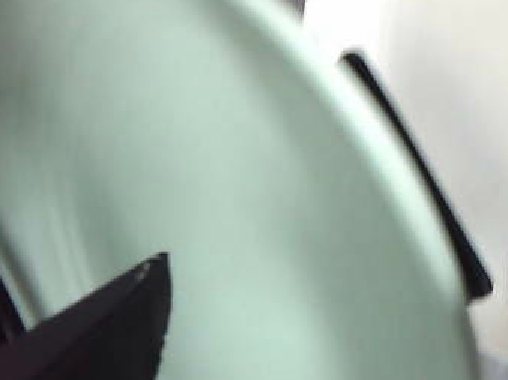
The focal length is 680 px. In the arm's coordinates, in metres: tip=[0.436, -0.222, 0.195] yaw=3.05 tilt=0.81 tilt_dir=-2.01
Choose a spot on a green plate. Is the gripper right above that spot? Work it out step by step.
Green plate: pixel (227, 271)
Going straight down, the gripper lands at: (262, 338)
Gap right in the picture: about -0.010 m
Gap up in the picture: about 0.017 m
Picture right, in the arm's axes = (cos(yaw), sin(yaw)) = (cos(3.05), sin(3.05)) = (-0.996, 0.091)
Picture up, in the arm's axes = (-sin(yaw), cos(yaw)) = (-0.091, -0.996)
Move = gap right * picture right + gap up * picture up = -0.010 * (-0.996, 0.091) + 0.017 * (-0.091, -0.996) = (0.008, -0.018) m
Goal = tip + move = (0.436, -0.222) + (0.008, -0.018) = (0.444, -0.240) m
Distance to move = sqrt(0.008^2 + (-0.018)^2) = 0.01970 m
Lined up (within 0.02 m)? 0.01970 < 0.02, so yes
